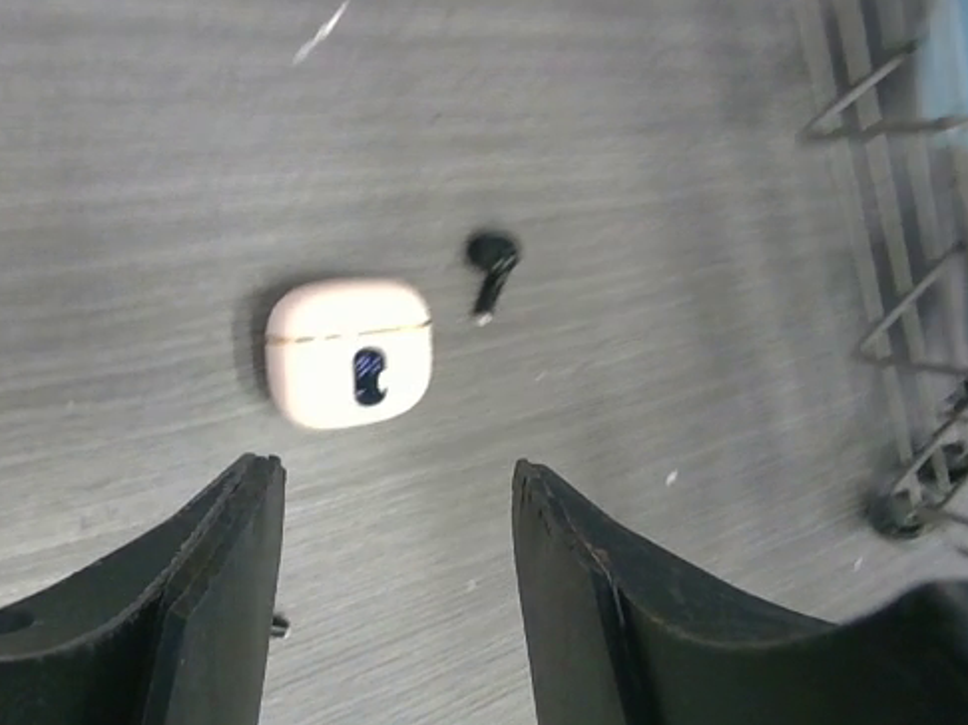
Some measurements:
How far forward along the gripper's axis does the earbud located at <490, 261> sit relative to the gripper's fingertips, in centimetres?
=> 12.3
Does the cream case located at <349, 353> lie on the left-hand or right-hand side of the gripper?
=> left
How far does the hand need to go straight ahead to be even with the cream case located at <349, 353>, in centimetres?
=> 7.2
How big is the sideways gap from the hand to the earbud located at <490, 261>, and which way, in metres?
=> 0.031 to the right
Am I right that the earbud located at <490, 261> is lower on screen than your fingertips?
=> no
